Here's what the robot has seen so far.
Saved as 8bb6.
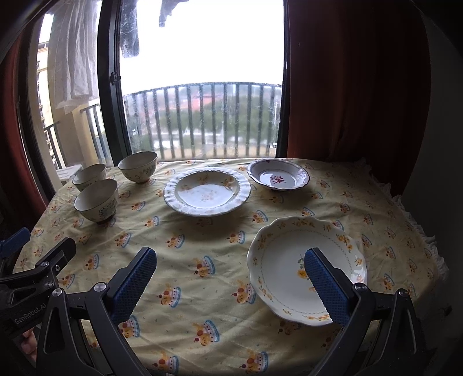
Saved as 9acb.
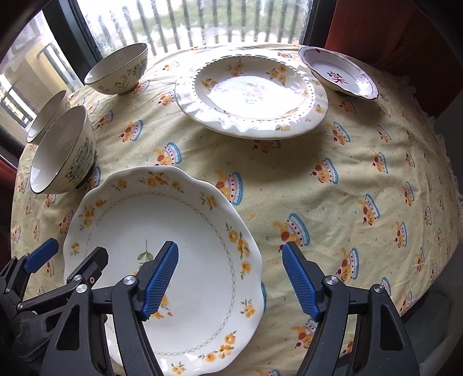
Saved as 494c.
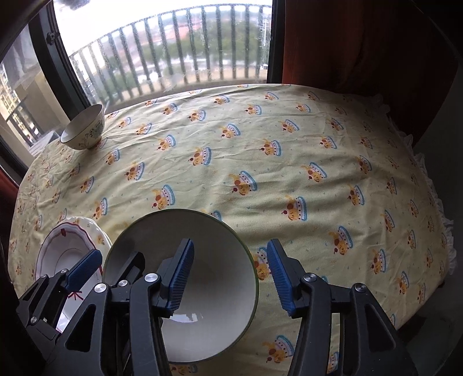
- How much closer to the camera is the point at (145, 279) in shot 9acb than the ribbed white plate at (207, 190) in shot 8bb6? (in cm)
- 37.7 centimetres
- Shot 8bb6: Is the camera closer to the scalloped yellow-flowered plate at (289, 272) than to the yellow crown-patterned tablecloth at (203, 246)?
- yes
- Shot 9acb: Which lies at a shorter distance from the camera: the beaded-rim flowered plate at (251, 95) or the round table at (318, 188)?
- the round table
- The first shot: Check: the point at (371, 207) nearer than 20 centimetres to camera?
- no
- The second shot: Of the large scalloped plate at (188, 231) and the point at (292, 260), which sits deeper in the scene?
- the large scalloped plate at (188, 231)
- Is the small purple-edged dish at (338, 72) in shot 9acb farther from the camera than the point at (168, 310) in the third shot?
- yes
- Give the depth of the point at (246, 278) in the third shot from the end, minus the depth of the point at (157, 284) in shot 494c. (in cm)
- 19.7 centimetres
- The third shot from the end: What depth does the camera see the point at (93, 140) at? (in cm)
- 196.1 centimetres
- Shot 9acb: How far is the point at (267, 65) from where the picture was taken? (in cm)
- 22.6 centimetres
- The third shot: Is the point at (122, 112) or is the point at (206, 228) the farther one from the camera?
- the point at (122, 112)
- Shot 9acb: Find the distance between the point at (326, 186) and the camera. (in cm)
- 18.1 centimetres
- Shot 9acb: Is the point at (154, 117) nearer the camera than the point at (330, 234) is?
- no
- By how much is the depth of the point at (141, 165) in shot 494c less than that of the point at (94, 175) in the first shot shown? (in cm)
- 18.7 centimetres
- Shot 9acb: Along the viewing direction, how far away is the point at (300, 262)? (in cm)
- 9.0 centimetres
